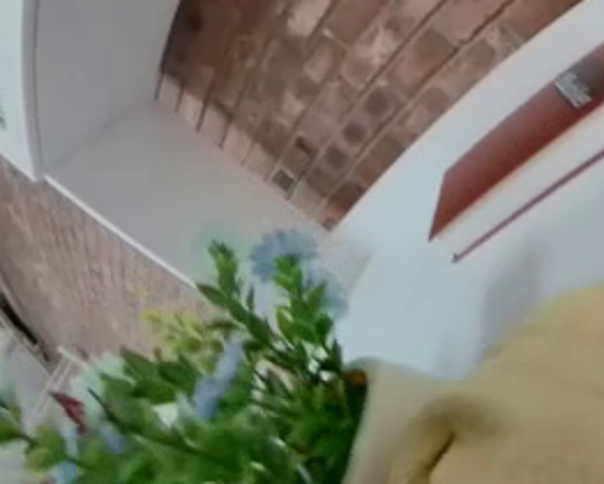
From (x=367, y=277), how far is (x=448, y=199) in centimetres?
25.9

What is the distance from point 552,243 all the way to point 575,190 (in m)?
0.06

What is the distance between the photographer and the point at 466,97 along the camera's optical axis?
43.0 centimetres

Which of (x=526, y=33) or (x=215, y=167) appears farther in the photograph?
(x=215, y=167)

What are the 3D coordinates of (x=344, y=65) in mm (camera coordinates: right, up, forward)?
(51, 282, 569)

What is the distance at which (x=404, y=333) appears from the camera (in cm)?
31.6

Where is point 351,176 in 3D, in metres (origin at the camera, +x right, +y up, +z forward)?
(0.089, 0.127, 0.692)

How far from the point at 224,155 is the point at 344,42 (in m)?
0.29

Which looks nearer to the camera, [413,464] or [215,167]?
[413,464]

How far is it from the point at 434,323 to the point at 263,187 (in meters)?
0.49

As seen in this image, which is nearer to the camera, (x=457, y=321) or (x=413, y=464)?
(x=413, y=464)

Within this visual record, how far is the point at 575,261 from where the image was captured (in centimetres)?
16.6

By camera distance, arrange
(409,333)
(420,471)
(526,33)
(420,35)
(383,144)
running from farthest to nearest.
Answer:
1. (383,144)
2. (420,35)
3. (526,33)
4. (409,333)
5. (420,471)

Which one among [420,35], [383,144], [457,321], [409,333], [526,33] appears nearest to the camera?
[457,321]

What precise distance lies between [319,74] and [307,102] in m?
0.06

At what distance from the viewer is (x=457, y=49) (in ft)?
1.52

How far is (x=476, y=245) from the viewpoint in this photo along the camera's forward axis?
293 mm

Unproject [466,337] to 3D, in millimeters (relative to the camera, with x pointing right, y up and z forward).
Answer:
(112, -64, 218)

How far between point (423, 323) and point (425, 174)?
0.957 ft

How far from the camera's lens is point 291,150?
28.43 inches

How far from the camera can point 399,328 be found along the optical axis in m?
0.33

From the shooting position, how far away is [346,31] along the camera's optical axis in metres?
0.53

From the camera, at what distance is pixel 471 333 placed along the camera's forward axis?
216mm
